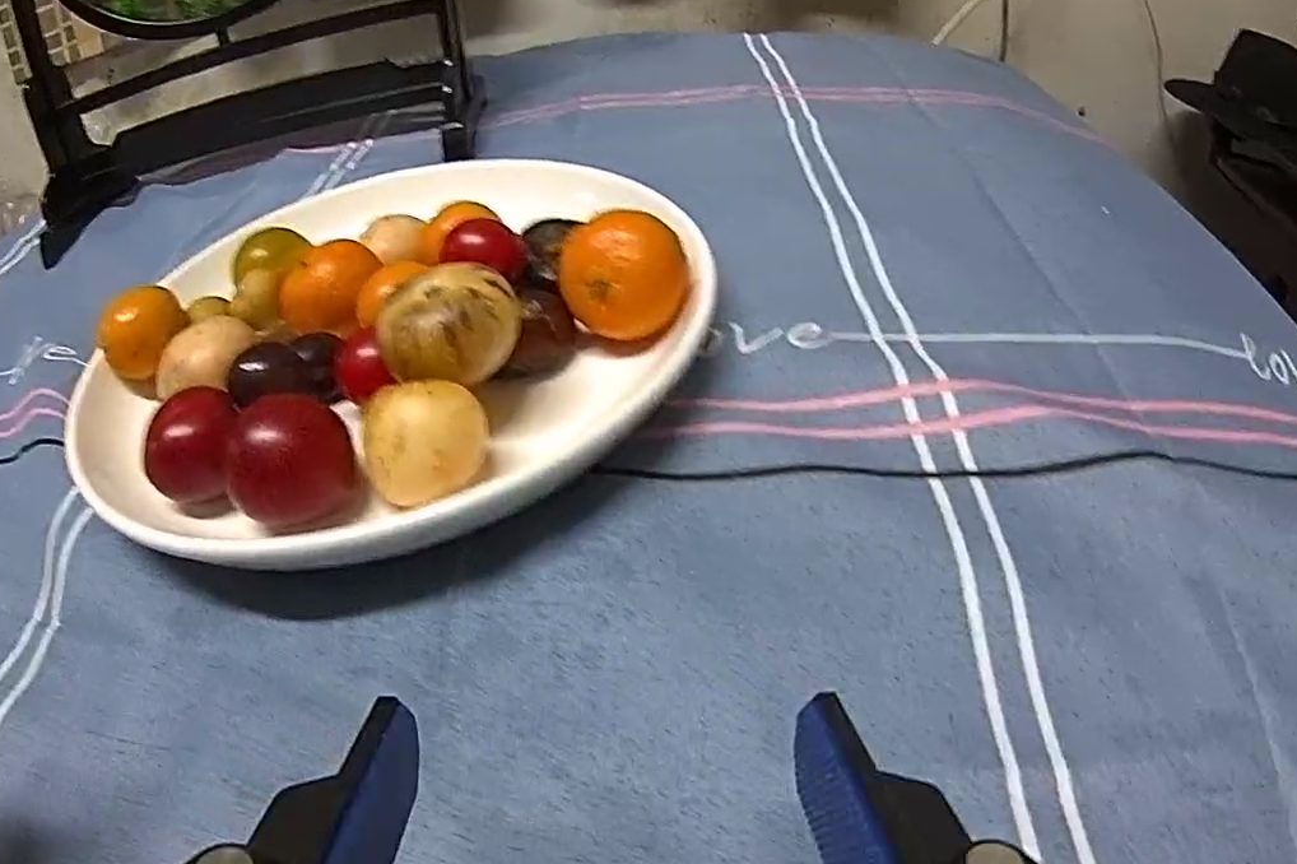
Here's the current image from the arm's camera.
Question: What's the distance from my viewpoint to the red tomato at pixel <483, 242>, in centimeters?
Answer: I'd estimate 27.9 cm.

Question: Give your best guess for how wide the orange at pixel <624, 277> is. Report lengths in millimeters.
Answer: Close to 45 mm.

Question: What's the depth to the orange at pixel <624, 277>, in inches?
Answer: 10.0 in from the camera.

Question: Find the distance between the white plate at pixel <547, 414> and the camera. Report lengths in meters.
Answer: Close to 0.260 m.

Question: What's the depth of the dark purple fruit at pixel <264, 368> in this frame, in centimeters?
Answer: Approximately 23.6 cm.

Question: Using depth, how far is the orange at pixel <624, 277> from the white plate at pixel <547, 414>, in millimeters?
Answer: Around 53 mm, point to point.

